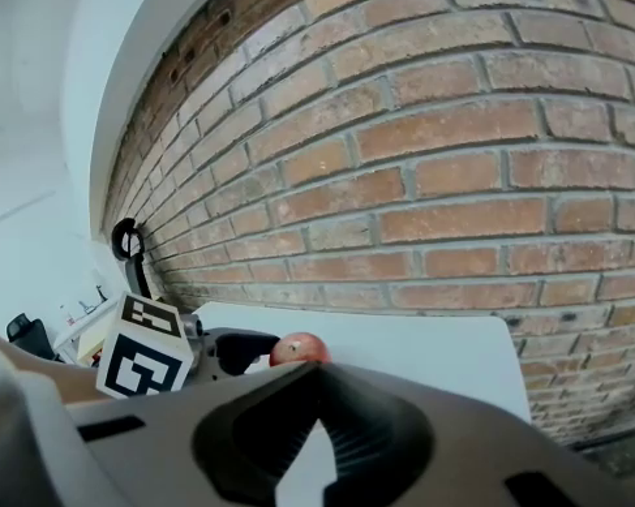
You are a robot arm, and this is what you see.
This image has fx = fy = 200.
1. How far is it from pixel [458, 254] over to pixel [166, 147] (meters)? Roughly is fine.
0.68
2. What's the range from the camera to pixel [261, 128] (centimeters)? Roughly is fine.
29
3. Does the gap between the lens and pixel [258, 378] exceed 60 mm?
yep
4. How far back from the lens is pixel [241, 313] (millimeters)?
489
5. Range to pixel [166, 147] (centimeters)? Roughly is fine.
43
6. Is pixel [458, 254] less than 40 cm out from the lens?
yep
